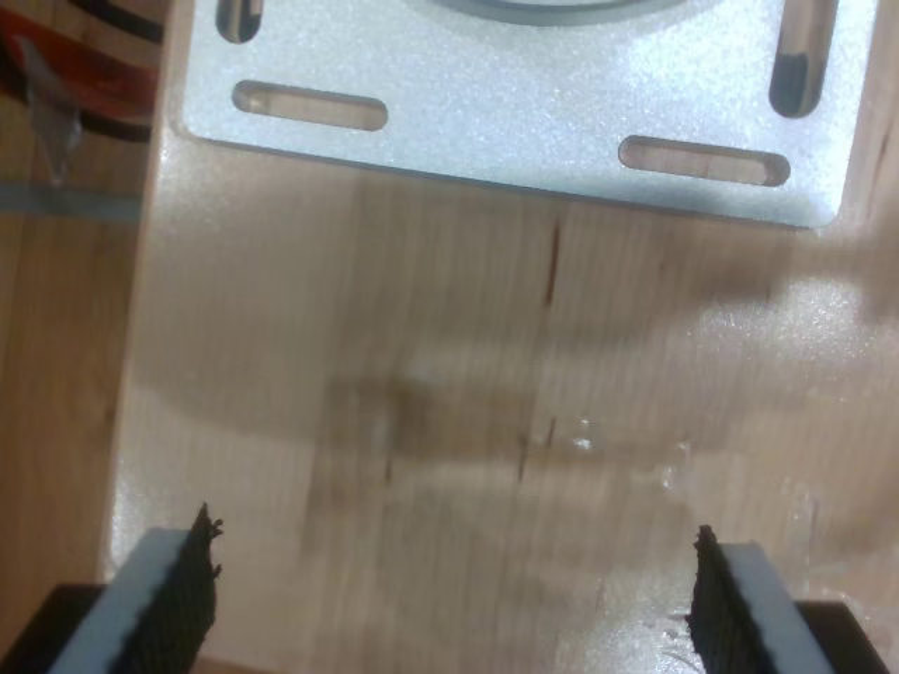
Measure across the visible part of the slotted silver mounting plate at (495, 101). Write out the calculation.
Actual size ~ 12.8 cm
Opposite edges: (183, 113), (857, 113)
Size in pixels = 857 - 183 = 674 px
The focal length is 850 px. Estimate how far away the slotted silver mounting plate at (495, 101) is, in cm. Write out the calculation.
Distance = focal length * actual size / size in pixels = 850 * 12.8 / 674 = 16.1 cm
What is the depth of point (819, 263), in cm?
16.5
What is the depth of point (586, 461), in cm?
17.3
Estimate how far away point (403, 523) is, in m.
0.178
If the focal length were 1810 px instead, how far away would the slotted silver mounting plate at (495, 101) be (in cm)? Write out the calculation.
Distance = focal length * actual size / size in pixels = 1810 * 12.8 / 674 = 34.4 cm
